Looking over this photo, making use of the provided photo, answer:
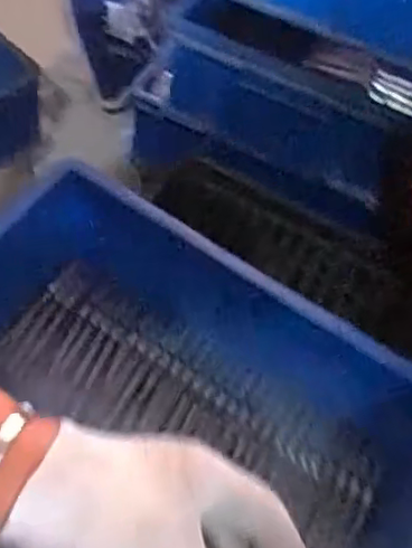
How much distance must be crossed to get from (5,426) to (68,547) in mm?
60

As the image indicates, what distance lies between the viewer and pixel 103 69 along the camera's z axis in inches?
36.53

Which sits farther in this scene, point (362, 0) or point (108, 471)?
point (362, 0)

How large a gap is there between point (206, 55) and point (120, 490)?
669mm

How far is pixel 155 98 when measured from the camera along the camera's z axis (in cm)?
93.1

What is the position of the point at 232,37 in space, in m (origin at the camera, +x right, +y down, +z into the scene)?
(0.033, -0.295, 0.839)

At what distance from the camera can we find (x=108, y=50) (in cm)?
90.7

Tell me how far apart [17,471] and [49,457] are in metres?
0.015

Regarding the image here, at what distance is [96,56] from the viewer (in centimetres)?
91.8

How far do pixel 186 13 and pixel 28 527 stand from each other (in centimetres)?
68.0

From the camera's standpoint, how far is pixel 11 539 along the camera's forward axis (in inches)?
12.55

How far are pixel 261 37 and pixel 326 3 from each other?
0.101 metres

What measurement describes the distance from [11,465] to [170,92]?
0.694 m

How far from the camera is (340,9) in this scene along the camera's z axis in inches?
29.55

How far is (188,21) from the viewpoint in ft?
2.772

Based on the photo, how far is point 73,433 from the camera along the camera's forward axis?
12.90 inches

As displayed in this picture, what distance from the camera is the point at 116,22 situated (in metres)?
0.868

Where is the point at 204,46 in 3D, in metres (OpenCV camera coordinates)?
(-0.002, -0.292, 0.864)

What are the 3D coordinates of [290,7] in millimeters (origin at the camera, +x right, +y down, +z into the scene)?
(97, -306, 770)
